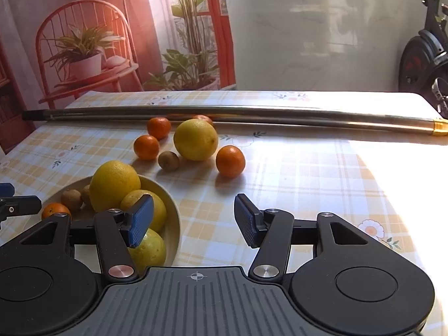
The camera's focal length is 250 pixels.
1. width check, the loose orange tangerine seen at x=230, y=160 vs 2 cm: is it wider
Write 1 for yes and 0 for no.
1
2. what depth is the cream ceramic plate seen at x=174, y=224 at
I'd say 21.9 cm.
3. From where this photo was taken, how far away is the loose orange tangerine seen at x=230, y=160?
That's 28.2 cm.
